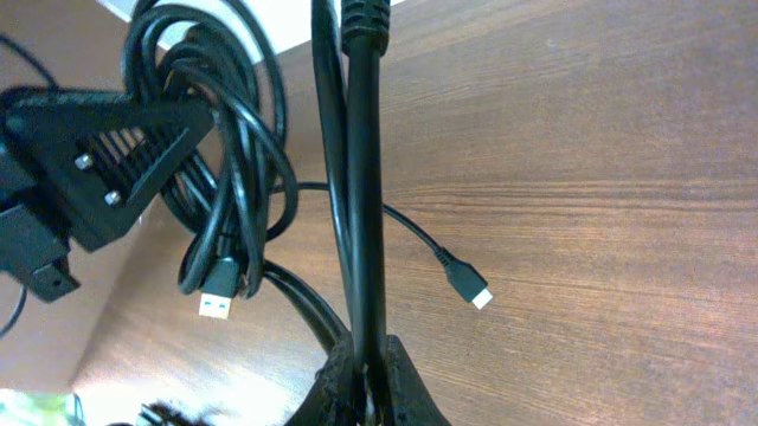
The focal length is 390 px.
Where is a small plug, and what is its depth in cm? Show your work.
Location: (219, 289)
Opposite edges: (204, 282), (236, 293)
Size in the image = √((236 − 204)² + (293 − 282)²) = 34 px
Physical size ≈ 1.6 cm
Depth = focal length × physical size ÷ size in the image = 390 × 1.6 ÷ 34 = 18.4 cm
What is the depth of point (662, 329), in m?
0.287
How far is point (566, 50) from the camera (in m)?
0.440
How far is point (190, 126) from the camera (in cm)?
19.9
